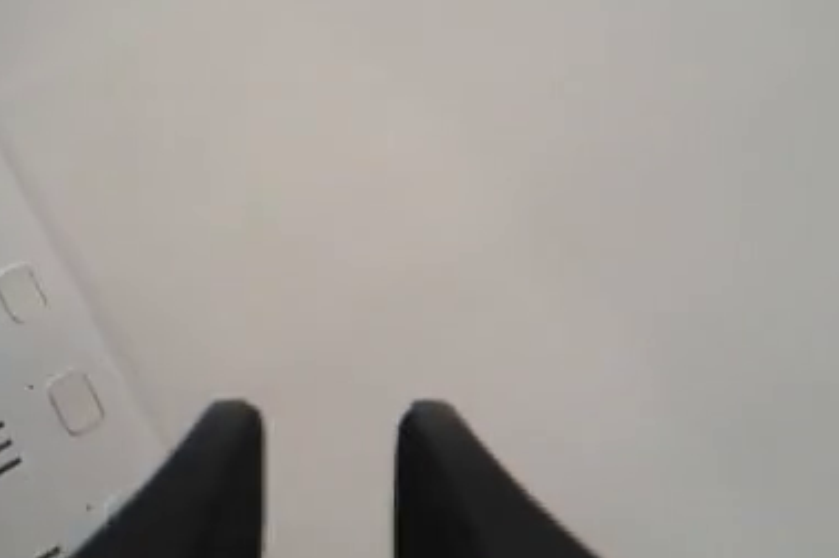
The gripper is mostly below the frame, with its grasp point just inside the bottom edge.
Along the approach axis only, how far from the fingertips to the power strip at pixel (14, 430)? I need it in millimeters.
Approximately 185mm.
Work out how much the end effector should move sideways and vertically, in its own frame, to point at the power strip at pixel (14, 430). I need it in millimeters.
Move the gripper 89mm to the left and 96mm down.
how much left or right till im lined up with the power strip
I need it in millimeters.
Estimate: 89mm to the left.
